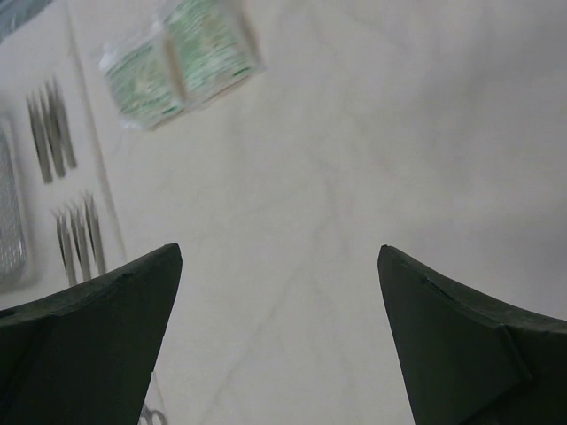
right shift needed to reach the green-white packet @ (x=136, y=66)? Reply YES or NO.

NO

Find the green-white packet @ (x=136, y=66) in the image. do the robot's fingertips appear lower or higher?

lower

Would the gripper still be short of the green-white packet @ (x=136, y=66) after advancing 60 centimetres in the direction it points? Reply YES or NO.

NO

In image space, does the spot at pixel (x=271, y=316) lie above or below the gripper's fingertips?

below

